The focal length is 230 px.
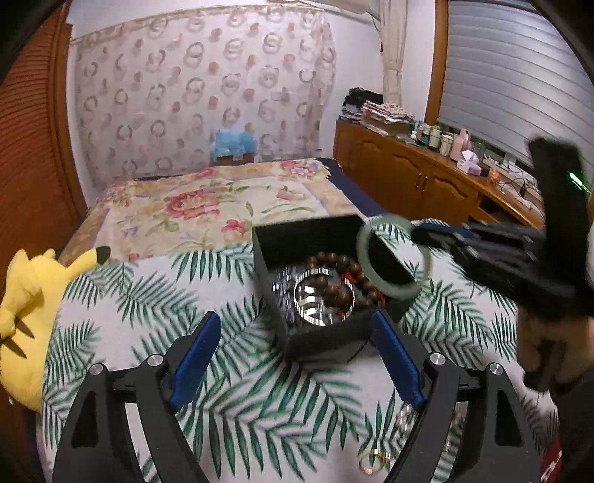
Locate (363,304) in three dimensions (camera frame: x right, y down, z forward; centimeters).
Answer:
(6.8, 5.2, 22.2)

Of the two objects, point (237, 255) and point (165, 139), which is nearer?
point (237, 255)

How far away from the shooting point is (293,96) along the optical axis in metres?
1.640

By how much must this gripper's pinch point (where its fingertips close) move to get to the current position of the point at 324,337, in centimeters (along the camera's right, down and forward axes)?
(2.1, 3.0, 3.5)

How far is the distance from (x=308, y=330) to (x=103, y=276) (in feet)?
0.924

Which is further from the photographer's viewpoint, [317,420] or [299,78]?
[299,78]

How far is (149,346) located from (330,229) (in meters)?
0.235

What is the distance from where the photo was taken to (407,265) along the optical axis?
29.1 cm

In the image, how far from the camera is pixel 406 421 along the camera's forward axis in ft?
0.458

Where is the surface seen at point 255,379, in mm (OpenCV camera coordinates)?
(-35, 106, 169)

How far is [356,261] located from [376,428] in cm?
19.7

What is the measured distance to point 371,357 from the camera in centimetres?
19.0

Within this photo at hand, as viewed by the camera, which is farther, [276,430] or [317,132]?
[317,132]

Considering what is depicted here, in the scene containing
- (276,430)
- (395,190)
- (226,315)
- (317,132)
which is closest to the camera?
(276,430)

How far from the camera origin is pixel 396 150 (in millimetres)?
1379

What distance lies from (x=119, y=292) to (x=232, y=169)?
1137 mm

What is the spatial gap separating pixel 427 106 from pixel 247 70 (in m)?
1.499

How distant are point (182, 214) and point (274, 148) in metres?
1.322

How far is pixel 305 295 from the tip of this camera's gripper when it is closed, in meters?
0.092

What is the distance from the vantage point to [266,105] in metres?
1.644

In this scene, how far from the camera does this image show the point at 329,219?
0.256 m

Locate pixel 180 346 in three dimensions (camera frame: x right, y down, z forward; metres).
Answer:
(-0.049, 0.039, 0.081)

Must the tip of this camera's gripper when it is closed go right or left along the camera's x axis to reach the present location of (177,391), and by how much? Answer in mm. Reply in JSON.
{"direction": "left", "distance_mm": 41}

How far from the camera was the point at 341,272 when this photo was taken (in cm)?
25.8

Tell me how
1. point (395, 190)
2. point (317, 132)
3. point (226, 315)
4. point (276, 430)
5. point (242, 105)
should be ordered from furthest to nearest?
point (317, 132), point (242, 105), point (395, 190), point (226, 315), point (276, 430)

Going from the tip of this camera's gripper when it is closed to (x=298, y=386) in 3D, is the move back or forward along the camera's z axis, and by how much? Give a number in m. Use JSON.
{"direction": "forward", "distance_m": 0.037}

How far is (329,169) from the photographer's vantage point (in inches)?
51.66
